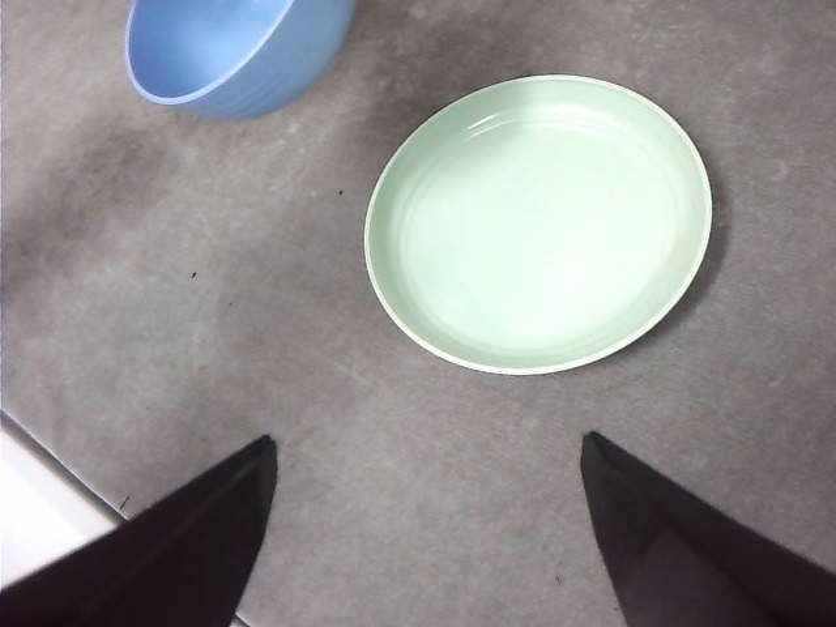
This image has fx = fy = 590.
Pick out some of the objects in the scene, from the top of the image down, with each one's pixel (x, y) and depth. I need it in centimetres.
- blue bowl: [227, 59]; 36.5 cm
- light green plate: [529, 225]; 36.8 cm

